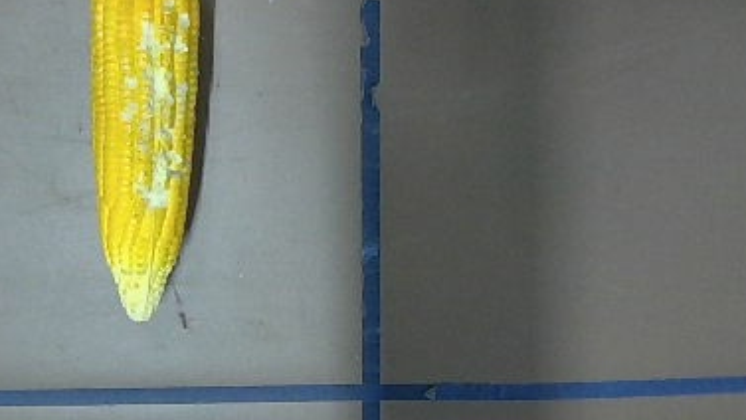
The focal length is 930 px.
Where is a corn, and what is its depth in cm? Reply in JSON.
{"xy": [143, 54], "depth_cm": 42.5}
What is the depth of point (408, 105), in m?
0.48
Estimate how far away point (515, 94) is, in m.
0.47
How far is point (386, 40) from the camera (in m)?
0.47
